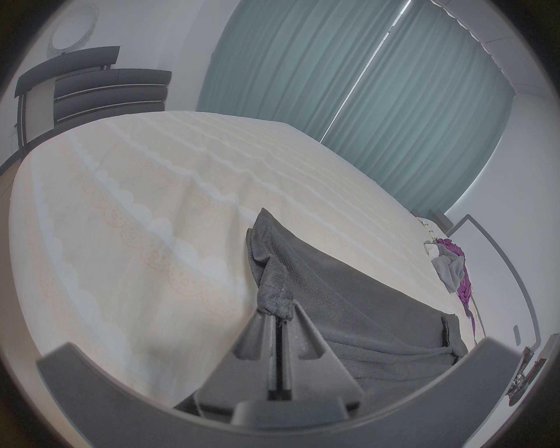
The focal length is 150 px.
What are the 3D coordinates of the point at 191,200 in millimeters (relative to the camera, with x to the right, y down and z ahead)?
(-87, -24, 138)

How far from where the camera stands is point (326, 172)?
44.5 centimetres

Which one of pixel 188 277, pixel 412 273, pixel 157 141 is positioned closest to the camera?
pixel 188 277

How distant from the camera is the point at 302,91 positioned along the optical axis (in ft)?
3.878

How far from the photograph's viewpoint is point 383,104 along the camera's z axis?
0.992 m

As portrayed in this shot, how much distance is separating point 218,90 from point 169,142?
6.408ft

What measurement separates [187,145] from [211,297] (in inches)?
9.26

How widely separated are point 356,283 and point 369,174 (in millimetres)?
1623

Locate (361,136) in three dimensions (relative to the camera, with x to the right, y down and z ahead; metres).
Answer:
(0.801, -0.847, 1.236)

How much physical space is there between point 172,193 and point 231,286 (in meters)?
0.109

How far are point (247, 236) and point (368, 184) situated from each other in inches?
34.07

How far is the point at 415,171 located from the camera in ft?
3.920

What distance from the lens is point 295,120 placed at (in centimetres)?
136.6

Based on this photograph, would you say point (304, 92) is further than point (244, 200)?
Yes

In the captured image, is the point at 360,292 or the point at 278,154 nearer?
the point at 360,292

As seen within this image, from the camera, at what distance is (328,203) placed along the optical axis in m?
0.287

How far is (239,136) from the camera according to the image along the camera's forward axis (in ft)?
1.142

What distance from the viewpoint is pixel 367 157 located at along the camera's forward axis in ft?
4.344

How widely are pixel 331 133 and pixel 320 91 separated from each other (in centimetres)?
43.1

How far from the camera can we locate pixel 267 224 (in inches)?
6.14

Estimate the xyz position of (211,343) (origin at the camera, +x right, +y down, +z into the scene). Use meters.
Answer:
(-0.040, 0.071, 0.071)

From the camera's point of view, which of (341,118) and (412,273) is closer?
(412,273)

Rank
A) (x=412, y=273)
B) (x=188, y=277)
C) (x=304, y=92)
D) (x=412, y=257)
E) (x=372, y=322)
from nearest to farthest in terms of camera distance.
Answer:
1. (x=188, y=277)
2. (x=372, y=322)
3. (x=412, y=273)
4. (x=412, y=257)
5. (x=304, y=92)
